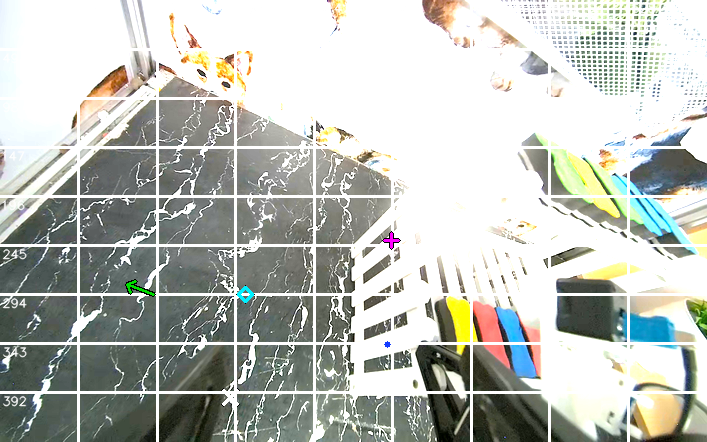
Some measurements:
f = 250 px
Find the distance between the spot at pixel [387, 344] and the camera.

287 millimetres or so.

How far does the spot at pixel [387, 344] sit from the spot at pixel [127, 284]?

Looks like 312 millimetres.

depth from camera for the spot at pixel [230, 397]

281 millimetres or so.

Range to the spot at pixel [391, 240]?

Maybe 324 millimetres.

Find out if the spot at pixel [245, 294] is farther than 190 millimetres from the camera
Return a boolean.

True

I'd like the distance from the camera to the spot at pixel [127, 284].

That's 292 millimetres.

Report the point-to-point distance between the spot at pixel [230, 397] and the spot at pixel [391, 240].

It comes to 255 millimetres.

